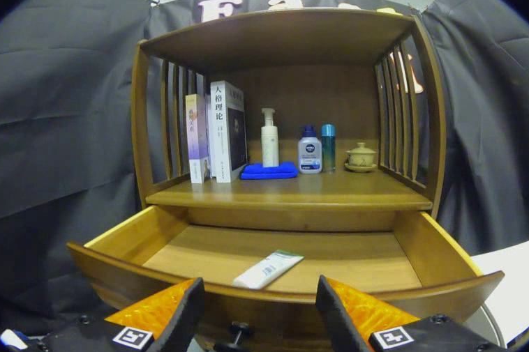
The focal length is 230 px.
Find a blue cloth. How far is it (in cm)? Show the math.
Location: (255, 171)
Edge pixels: (241, 172), (296, 169)
Size in the image = √((296 - 241)² + (172 - 169)²) = 55 px
True size ≈ 13.1 cm
Depth = focal length · true size / size in the image = 230 · 13.1 / 55 = 54.8 cm
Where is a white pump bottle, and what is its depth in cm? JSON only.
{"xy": [268, 131], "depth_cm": 57.0}
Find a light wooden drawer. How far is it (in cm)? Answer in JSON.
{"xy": [404, 263], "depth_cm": 31.7}
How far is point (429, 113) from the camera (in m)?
0.280
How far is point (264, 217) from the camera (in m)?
0.480
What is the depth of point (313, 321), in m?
0.149
